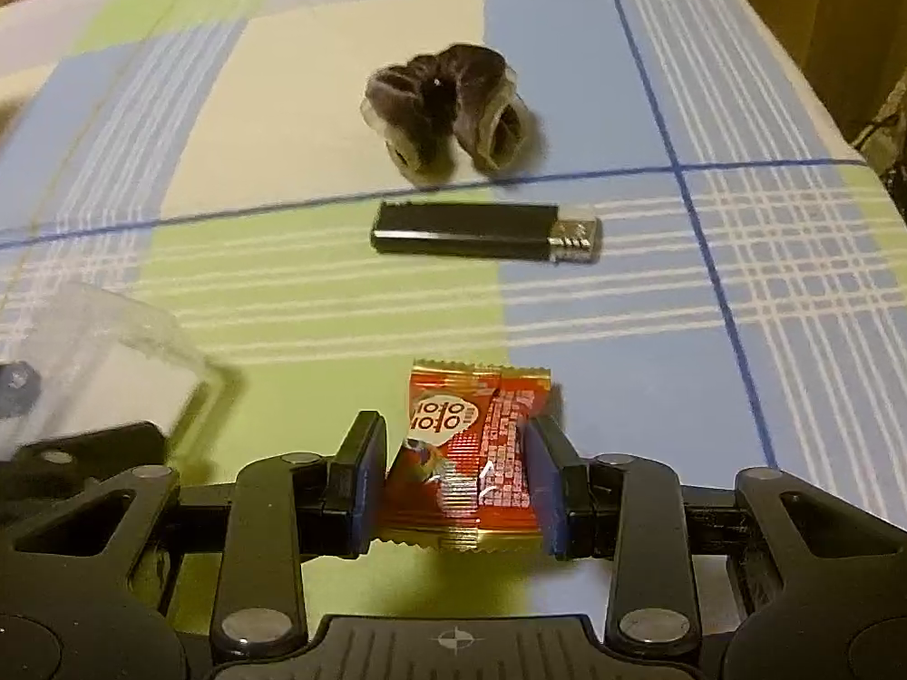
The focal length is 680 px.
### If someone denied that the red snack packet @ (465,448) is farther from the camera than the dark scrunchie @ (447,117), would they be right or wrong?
right

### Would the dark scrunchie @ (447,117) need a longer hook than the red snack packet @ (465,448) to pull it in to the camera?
yes

